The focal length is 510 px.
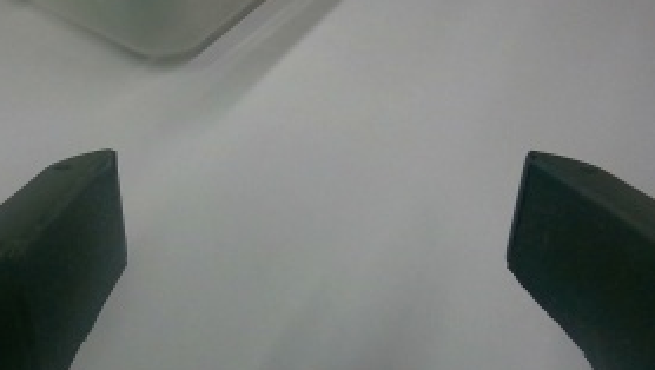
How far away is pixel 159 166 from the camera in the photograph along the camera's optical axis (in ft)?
0.600

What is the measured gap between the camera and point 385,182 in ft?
0.605

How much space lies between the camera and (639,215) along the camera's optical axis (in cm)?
7.8

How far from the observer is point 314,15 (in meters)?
0.246

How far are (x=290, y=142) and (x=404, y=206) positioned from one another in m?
0.049

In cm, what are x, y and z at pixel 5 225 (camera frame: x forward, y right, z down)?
(7.2, -4.8, 0.6)

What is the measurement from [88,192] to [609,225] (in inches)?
3.28

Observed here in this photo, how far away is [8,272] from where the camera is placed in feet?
0.213

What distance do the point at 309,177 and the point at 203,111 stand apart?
2.10 inches

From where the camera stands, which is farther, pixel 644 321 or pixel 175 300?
pixel 175 300

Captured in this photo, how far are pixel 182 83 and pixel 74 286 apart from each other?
0.479 ft

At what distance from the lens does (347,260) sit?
16.4 centimetres

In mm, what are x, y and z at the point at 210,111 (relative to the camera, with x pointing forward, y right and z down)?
(202, -47, -29)

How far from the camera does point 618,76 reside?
9.06 inches

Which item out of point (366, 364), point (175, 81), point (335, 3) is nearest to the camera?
point (366, 364)

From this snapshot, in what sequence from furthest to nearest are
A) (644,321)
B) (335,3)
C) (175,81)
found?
(335,3), (175,81), (644,321)

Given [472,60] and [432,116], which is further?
[472,60]

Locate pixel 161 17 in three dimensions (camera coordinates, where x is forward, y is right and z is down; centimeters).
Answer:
(19.9, -6.6, -6.6)

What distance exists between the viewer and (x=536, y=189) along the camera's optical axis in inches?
3.70

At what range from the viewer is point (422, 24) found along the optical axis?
9.69 inches

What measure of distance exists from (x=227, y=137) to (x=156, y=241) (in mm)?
51

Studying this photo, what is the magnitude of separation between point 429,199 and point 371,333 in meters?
0.055

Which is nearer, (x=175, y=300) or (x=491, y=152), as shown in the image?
(x=175, y=300)
